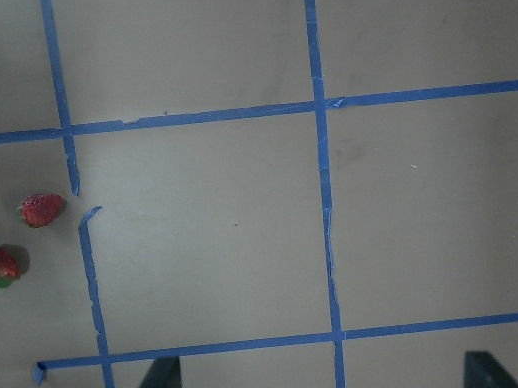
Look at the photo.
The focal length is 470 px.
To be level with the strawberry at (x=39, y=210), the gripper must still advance 27.3 cm.
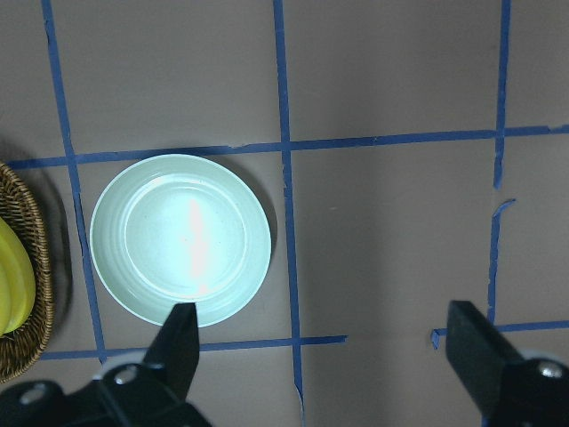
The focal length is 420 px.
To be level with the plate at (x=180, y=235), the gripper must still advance 30.6 cm.
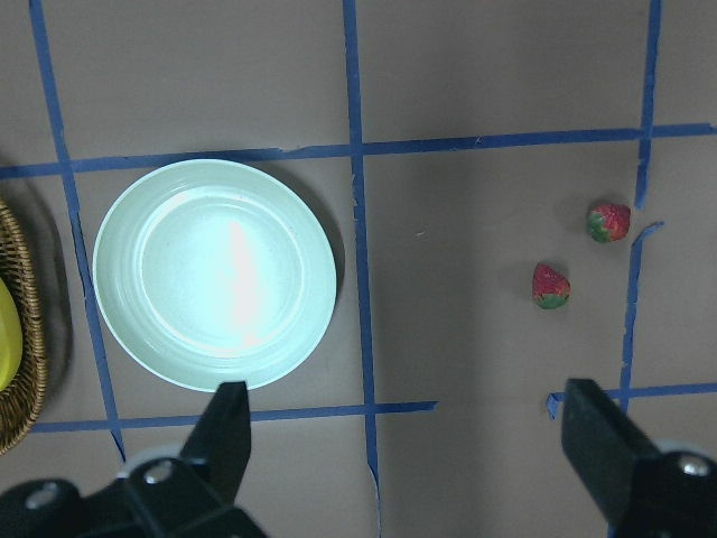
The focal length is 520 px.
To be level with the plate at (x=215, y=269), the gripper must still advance 28.3 cm.
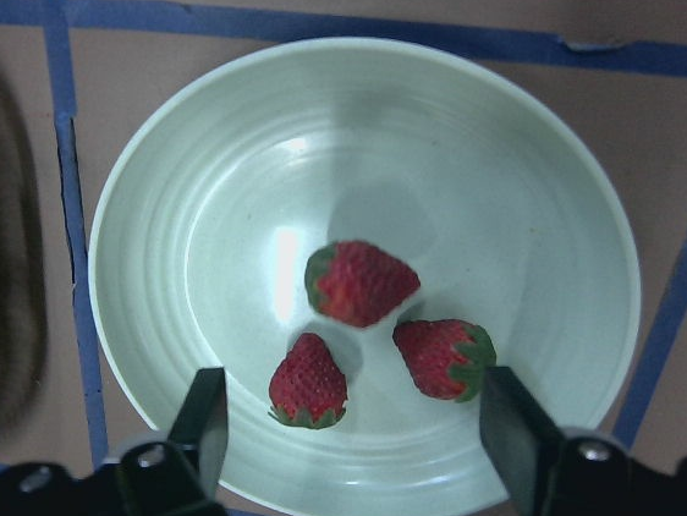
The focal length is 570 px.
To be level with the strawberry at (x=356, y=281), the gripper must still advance 4.5 cm.
